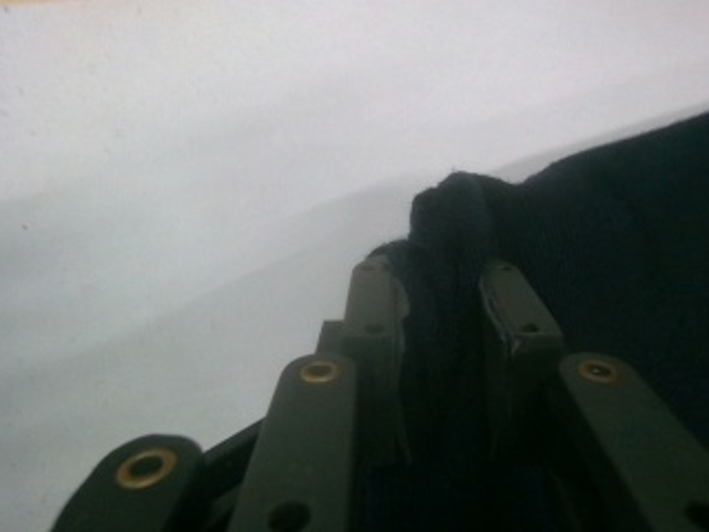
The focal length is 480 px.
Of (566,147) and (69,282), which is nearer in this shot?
(69,282)

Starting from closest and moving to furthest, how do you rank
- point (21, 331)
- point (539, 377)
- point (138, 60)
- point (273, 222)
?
point (539, 377), point (21, 331), point (273, 222), point (138, 60)

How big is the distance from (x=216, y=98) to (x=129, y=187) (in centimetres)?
4.2

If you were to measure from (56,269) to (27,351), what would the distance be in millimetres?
21

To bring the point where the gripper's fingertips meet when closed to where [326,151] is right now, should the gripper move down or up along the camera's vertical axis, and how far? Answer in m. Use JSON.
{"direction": "up", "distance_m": 0.043}

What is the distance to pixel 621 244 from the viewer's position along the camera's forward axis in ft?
0.442

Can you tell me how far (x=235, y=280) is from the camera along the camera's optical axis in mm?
128

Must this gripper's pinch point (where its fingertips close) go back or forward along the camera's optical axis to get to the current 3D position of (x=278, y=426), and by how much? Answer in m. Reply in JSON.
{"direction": "back", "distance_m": 0.051}

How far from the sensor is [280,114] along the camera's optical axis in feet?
0.521

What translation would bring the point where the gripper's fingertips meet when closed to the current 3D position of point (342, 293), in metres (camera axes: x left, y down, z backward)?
(0.021, 0.001, -0.018)

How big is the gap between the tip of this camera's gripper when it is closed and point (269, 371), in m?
0.043

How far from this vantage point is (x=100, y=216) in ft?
0.433

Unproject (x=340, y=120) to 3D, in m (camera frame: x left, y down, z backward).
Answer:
(0.005, -0.049, -0.161)

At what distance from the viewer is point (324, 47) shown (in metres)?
0.178

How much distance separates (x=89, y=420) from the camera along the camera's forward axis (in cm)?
10.8

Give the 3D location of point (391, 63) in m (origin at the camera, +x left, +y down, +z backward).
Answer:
(-0.014, -0.076, -0.179)

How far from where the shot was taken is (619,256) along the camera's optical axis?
0.433ft

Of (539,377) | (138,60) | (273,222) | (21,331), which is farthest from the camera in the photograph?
(138,60)

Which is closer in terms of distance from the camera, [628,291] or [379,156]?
[628,291]

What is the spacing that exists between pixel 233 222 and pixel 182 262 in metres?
0.018

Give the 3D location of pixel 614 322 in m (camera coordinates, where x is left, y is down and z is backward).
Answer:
(-0.067, 0.015, -0.119)

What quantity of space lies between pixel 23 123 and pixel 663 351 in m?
0.187

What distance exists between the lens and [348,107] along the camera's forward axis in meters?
0.165

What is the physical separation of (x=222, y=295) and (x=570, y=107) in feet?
0.485

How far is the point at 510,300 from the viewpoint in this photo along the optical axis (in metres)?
0.085

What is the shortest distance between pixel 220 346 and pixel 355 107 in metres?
0.093
